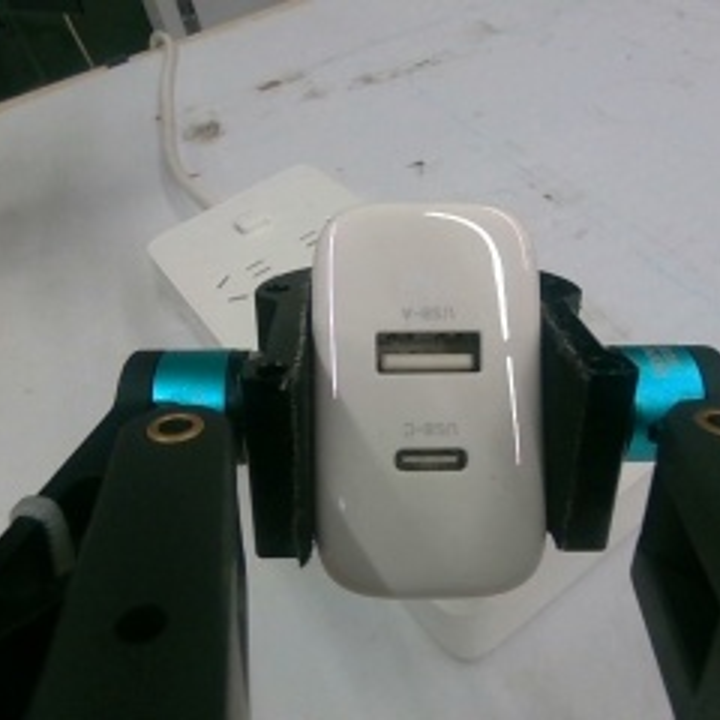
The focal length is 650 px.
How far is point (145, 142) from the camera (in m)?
0.426
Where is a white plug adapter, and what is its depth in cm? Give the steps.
Pixel: (424, 274)
Opposite edges: (425, 204), (431, 594)
Size in pixels = sqrt((431 - 425)**2 + (594 - 204)**2) = 390 px
Real size ~ 5.9 cm
Distance = focal length * real size / size in pixels = 650 * 5.9 / 390 = 9.8 cm
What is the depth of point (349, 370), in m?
0.100
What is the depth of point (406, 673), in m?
0.173
